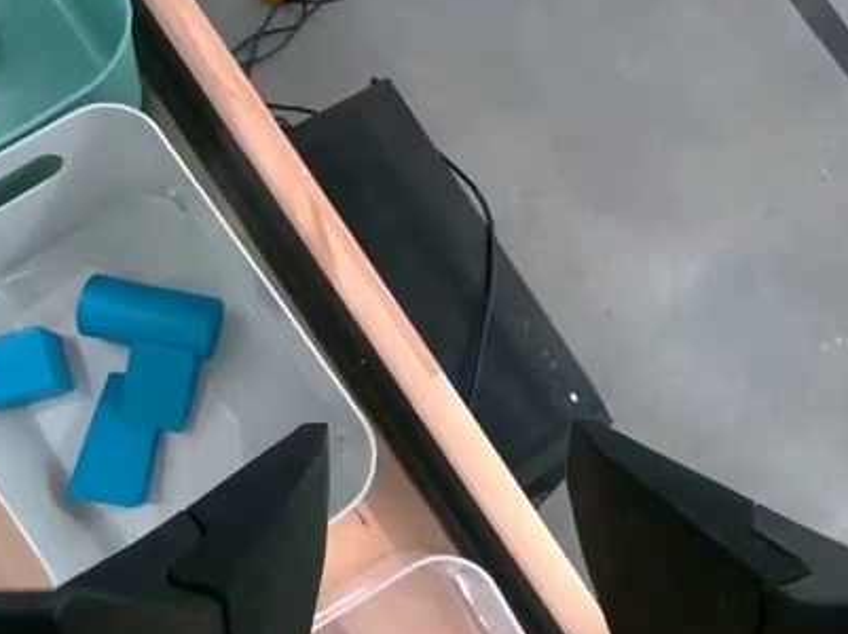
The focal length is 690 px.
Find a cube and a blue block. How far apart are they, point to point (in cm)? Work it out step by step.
Cube: at (159, 373), depth ≈ 31.7 cm
Blue block: at (24, 375), depth ≈ 30.3 cm
Gap across the image ≈ 5.6 cm
Depth gap = 31.7 - 30.3 = 1.4 cm
Total distance = √(gap across the image² + depth gap²) = √(5.6² + 1.4²) = 5.8 cm
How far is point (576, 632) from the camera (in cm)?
32.6
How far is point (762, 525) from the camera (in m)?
0.07
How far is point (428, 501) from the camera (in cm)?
33.9
